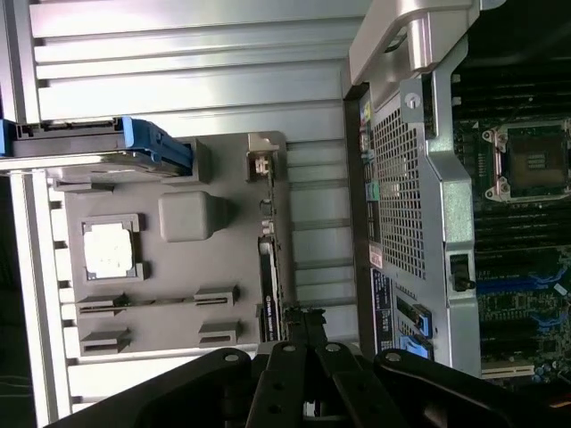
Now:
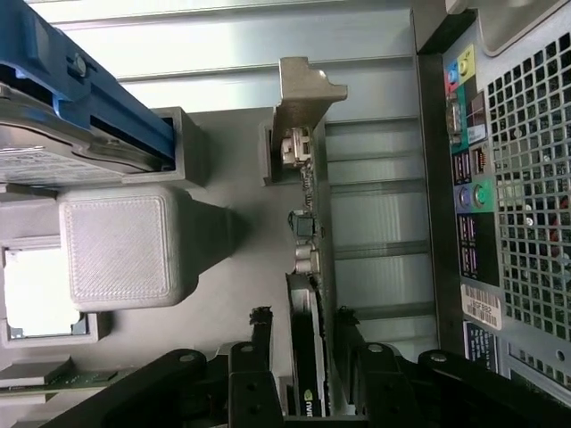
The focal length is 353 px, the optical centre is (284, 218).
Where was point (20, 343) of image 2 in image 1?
[94, 282]
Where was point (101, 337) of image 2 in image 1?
[145, 278]
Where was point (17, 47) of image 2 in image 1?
[147, 141]
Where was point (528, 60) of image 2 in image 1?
[387, 117]
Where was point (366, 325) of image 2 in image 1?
[311, 272]
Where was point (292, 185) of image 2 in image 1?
[263, 183]
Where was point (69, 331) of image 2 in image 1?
[125, 274]
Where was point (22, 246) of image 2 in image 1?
[94, 221]
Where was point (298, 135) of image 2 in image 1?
[262, 159]
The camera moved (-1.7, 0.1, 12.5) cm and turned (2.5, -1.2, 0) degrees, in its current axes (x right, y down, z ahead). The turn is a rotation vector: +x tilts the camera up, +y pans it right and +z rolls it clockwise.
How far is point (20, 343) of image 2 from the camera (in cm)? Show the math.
Same point in image 1: (94, 282)
Lens distortion: small
Without the rotation = (94, 282) rotated by (-2.5, 1.2, 0) degrees = (102, 297)
Parallax in x = 102 − 20 = 82 px
Pixels from centre = 102 − 284 = -182 px
Depth = (focal length × move right − pixels from centre × move ahead) / parallax = (353 × (-1.7) − (-182) × 12.5) / 82 = (-600.1 − (-2275)) / 82 = 1674.9 / 82 = 20.4 cm
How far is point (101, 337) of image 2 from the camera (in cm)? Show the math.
Same point in image 1: (145, 278)
Lens distortion: small
Without the rotation = (145, 278) rotated by (-2.5, 1.2, 0) degrees = (152, 293)
Parallax in x = 152 − 101 = 51 px
Pixels from centre = 152 − 284 = -132 px
Depth = (focal length × move right − pixels from centre × move ahead) / parallax = (353 × (-1.7) − (-132) × 12.5) / 51 = (-600.1 − (-1650)) / 51 = 1049.9 / 51 = 20.6 cm
